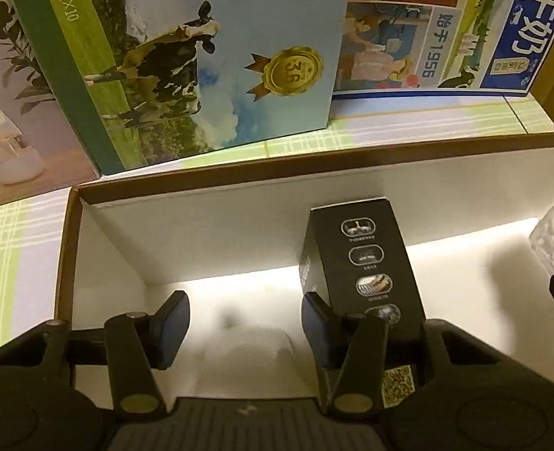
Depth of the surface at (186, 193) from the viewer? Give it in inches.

approx. 6.2 inches

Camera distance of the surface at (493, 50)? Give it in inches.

approx. 11.8 inches

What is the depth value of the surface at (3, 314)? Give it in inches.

approx. 8.7 inches

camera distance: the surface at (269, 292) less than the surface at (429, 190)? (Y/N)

N

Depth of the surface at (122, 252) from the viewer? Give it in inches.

approx. 7.5 inches

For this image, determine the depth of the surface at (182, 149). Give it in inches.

approx. 11.3 inches

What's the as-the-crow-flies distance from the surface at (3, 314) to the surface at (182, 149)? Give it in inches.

approx. 8.0 inches

